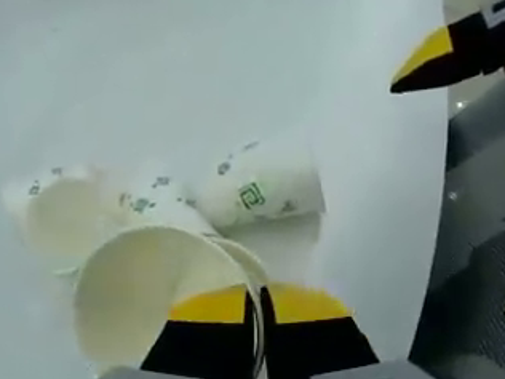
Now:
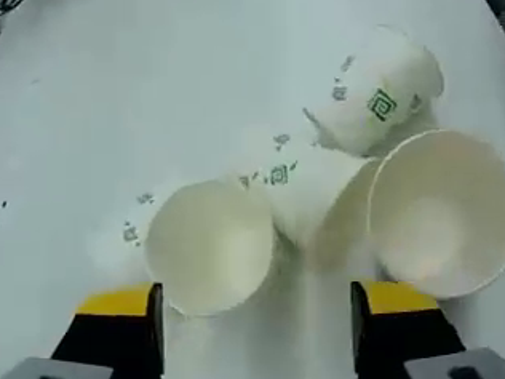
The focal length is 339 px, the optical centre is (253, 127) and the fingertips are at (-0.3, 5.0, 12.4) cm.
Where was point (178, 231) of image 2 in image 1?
[57, 205]
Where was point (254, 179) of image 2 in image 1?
[127, 199]
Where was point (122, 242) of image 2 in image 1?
[26, 193]
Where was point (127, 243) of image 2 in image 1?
[28, 195]
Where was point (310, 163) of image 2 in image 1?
[166, 210]
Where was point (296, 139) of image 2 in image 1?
[171, 186]
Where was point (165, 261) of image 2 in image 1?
[40, 221]
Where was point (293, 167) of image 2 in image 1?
[152, 205]
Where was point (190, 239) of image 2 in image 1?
[59, 215]
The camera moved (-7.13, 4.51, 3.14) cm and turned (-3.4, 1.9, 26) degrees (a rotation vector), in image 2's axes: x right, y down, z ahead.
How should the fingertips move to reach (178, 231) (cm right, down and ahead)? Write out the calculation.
Match in image 1: (57, 205)
Lens distortion: too large to triangulate
Depth ~ 17.4 cm
Right of the camera ~ -4.0 cm
Down from the camera ~ 5.6 cm
Offset = (right, down, depth) - fingertips = (-4.0, 5.6, 17.4) - (-0.3, 5.0, 12.4) = (-3.7, 0.6, 5.0) cm
If I closed now, would that point be between the fingertips? no
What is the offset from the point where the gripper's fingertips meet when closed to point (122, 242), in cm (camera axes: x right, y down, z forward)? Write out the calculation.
Match in image 1: (26, 193)
Lens distortion: too large to triangulate
Depth ~ 20.0 cm
Right of the camera ~ -8.5 cm
Down from the camera ~ 7.5 cm
Offset = (right, down, depth) - fingertips = (-8.5, 7.5, 20.0) - (-0.3, 5.0, 12.4) = (-8.2, 2.5, 7.6) cm
If I closed now, would that point be between the fingertips? no
